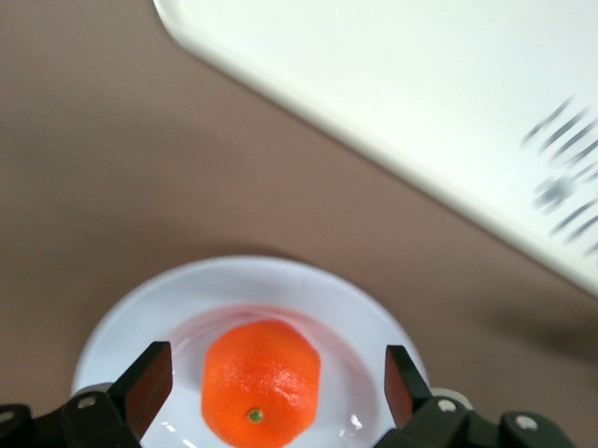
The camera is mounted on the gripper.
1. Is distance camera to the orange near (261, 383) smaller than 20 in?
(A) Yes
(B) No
A
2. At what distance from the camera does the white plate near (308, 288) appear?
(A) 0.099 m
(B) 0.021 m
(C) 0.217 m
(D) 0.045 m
C
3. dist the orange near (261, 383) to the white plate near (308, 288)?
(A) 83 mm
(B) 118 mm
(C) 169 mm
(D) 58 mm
D
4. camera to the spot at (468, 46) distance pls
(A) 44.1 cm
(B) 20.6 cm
B
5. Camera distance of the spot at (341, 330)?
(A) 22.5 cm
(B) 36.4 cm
A
